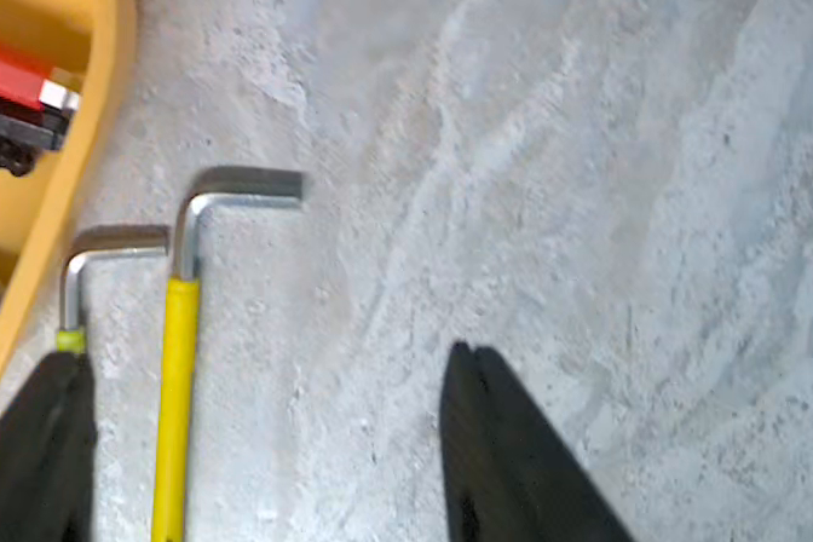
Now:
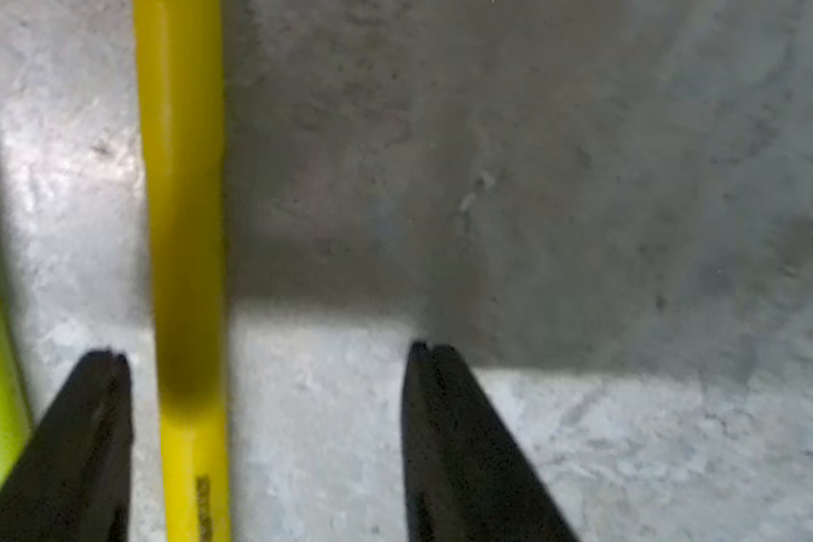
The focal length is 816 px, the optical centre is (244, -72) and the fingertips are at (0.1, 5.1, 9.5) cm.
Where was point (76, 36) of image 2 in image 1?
[139, 314]
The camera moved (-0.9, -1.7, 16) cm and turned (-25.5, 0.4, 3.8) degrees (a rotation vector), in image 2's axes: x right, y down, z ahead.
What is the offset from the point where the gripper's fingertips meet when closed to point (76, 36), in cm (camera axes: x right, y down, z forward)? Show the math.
In image 1: (139, 314)
Lens distortion: small, but non-square pixels can throw off triangulation
Estimated depth ≈ 9.3 cm
Right of the camera = (x − centre x) × depth / focal length = (76 − 244) × 9.3 / 816 = -1.9 cm
Down from the camera = (y − centre y) × depth / focal length = (36 − (-72)) × 9.3 / 816 = 1.2 cm
From the fingertips = (right, down, depth) − fingertips = (-1.9, 1.2, 9.3) − (0.1, 5.1, 9.5) = (-2.0, -3.9, -0.2) cm
Between the fingers? no
